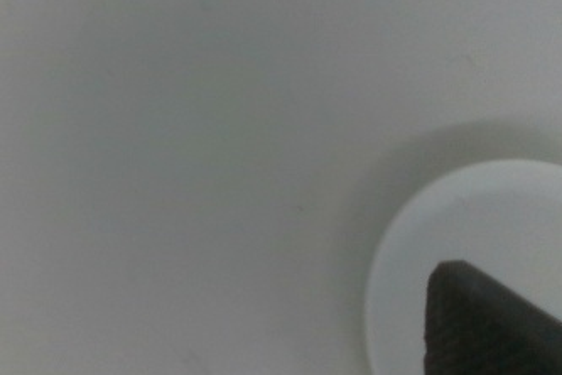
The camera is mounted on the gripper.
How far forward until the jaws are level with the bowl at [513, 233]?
11 inches
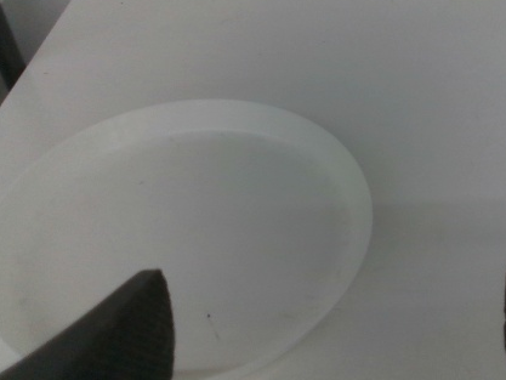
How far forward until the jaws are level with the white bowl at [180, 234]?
6 inches
